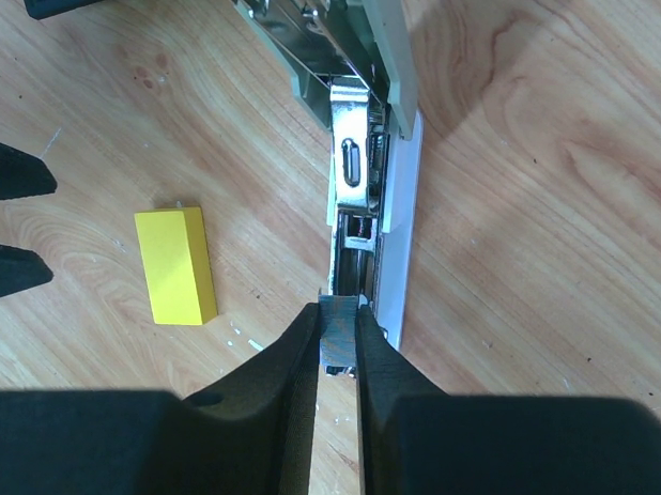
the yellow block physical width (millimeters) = 27
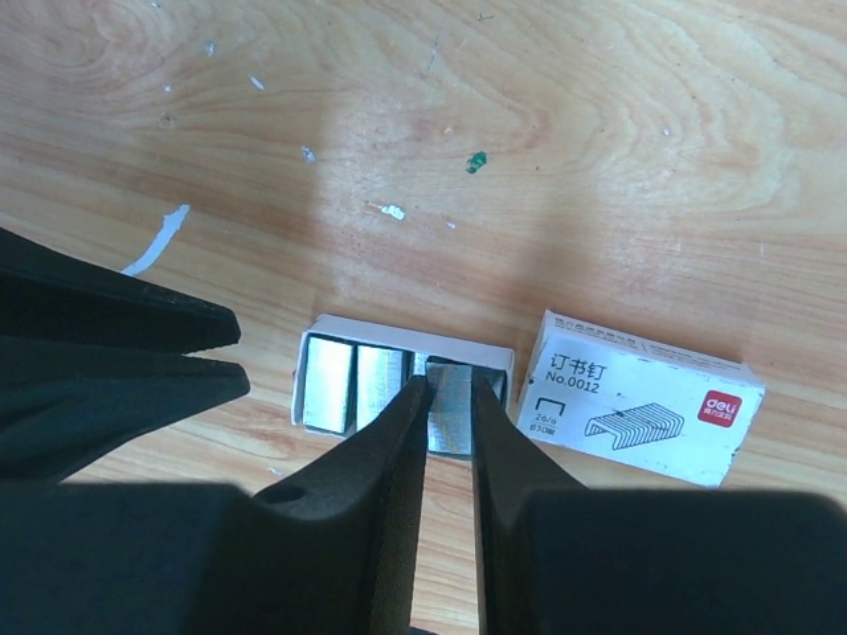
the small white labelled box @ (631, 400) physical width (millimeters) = 32
